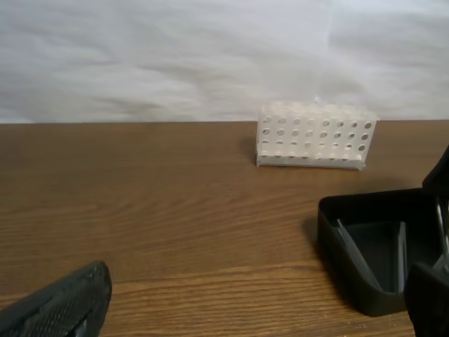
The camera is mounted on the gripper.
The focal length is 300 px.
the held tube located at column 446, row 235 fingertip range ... 313 mm
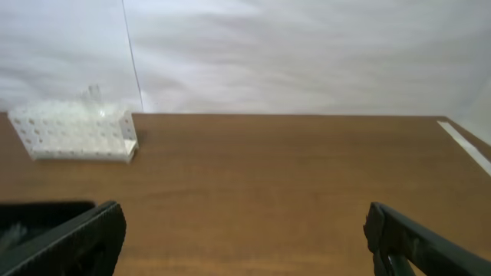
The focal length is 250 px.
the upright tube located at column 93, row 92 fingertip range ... 434 mm
